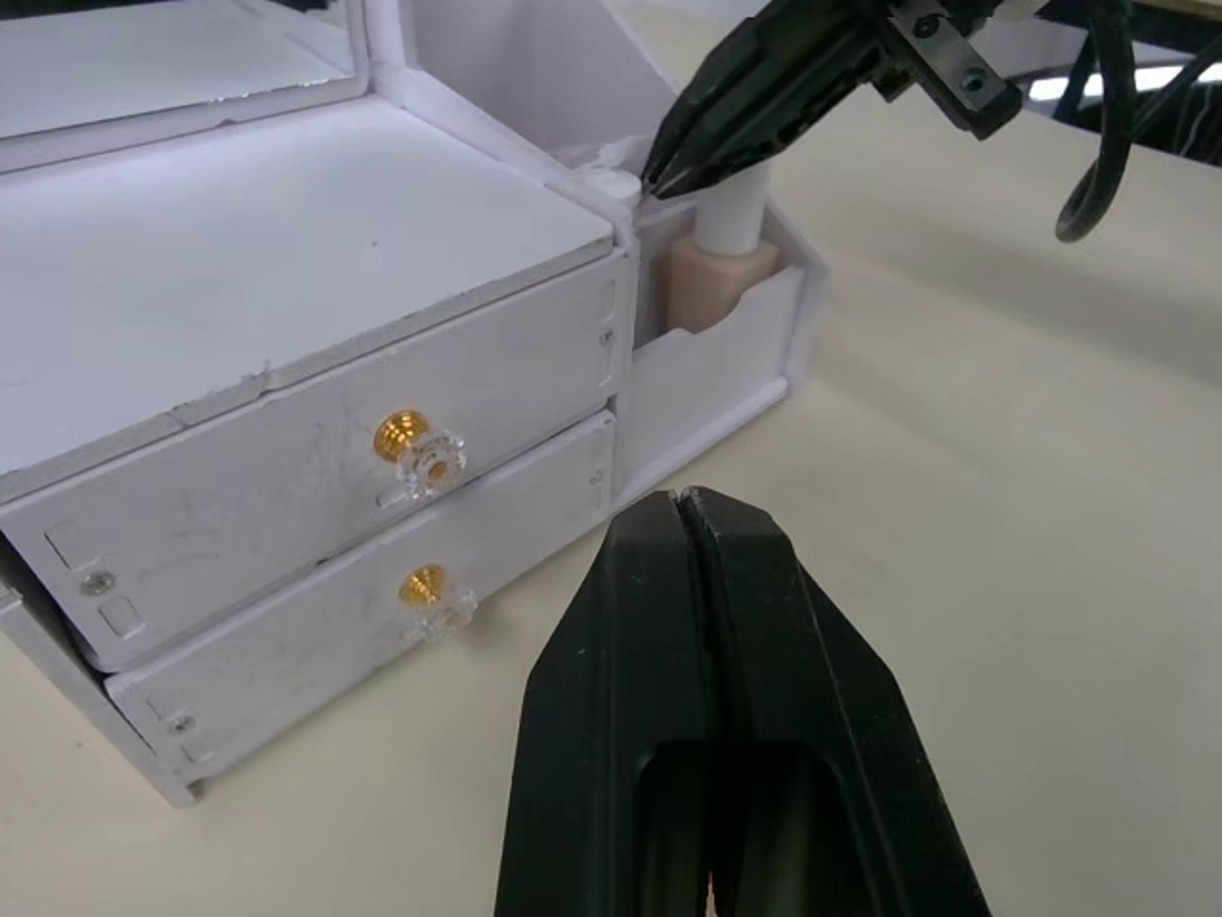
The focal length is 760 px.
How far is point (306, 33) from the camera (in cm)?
26.0
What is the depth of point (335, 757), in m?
0.224
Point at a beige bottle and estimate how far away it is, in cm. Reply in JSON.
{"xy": [718, 258], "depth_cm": 28.3}
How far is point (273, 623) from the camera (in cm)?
18.1
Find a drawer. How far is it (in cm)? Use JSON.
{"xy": [163, 539], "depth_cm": 14.9}
